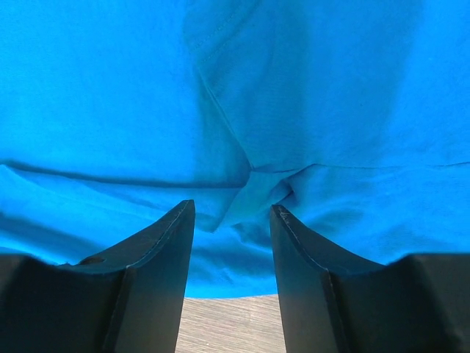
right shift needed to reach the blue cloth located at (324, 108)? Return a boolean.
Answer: True
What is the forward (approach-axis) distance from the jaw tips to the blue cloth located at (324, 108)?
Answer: 3.0 cm.
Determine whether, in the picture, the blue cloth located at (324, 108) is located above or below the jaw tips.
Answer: Above.
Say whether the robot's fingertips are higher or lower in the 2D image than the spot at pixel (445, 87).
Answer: Lower.
